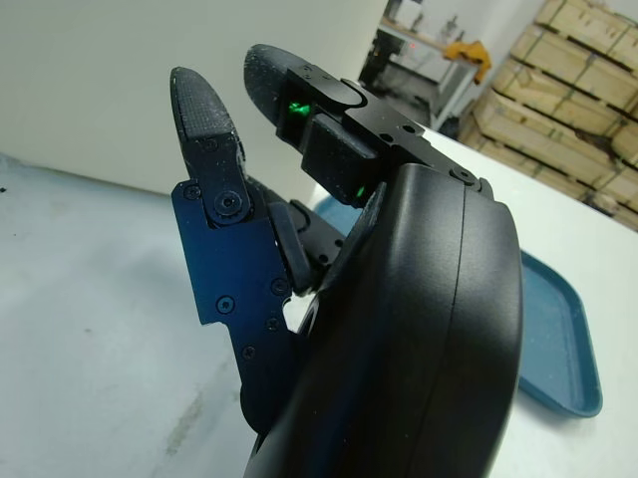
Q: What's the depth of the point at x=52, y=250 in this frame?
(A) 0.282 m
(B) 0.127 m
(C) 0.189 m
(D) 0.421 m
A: C
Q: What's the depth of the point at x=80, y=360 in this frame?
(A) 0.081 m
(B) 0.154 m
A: B
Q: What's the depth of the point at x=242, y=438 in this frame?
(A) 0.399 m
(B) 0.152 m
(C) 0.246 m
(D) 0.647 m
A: B
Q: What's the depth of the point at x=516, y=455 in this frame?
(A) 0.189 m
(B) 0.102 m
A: A
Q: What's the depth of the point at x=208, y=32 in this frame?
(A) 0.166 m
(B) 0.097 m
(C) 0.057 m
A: A
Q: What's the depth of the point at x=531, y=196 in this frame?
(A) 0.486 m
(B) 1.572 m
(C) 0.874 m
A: A
